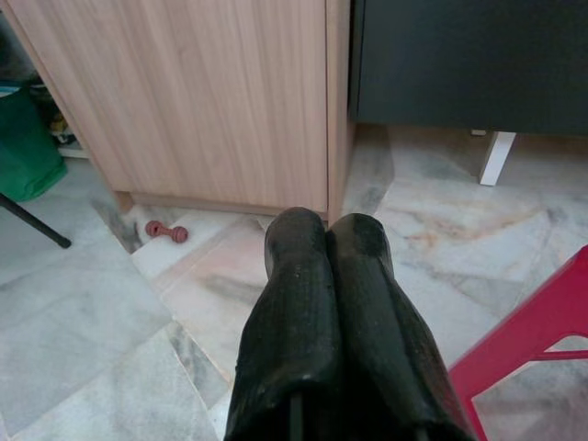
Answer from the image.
dist the spot at <161, 304> to the spot at <171, 396> (millimetres): 202
shallower of the spot at <44, 35> and the spot at <537, 262>: spot at <44, 35>
distance camera to the spot at <173, 301> (millimetres): 806
distance camera to the spot at <242, 59> (millimetres): 617
extra camera distance the spot at <161, 304> compared to the spot at <171, 396> (millimetres): 135
range to the spot at <263, 75> (millimetres): 631
